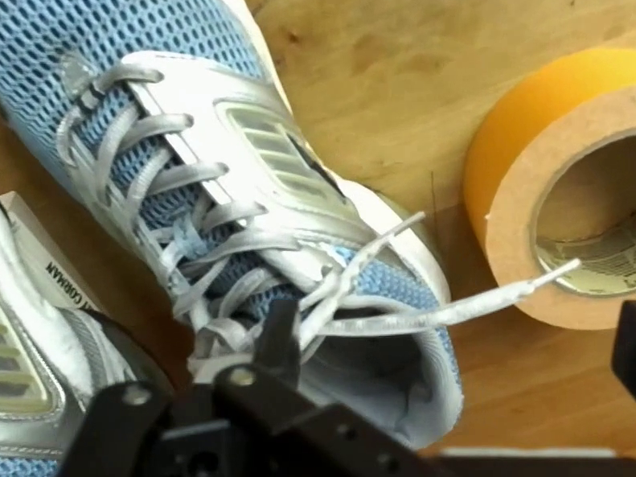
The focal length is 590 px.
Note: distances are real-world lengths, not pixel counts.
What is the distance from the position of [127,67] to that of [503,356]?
0.862ft

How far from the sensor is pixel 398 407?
0.22m

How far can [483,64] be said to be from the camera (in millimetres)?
256

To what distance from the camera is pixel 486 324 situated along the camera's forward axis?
33.2 cm

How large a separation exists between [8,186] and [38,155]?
69mm

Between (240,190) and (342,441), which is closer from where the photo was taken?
(342,441)

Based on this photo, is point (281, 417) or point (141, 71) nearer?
point (281, 417)

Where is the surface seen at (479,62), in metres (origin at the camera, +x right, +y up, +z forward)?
(0.070, 0.077, 0.256)

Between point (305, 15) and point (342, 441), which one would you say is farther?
point (305, 15)

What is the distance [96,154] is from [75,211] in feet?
0.34

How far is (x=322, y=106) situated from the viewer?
10.47 inches

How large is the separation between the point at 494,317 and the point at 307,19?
0.622 feet

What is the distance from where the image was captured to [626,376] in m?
0.15

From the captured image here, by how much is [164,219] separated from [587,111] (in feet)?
0.52

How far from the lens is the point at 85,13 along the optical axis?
190mm

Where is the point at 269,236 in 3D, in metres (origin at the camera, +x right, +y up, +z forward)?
(-0.015, 0.001, 0.181)

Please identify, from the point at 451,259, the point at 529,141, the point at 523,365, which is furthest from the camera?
the point at 523,365

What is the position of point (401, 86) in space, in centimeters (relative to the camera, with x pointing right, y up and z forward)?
(3.7, 6.7, 26.1)

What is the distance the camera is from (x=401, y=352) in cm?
21.6

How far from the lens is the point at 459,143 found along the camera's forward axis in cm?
27.5

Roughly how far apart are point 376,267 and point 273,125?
6.1 centimetres

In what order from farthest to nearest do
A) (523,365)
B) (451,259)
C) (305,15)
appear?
1. (523,365)
2. (451,259)
3. (305,15)

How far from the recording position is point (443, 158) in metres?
0.28
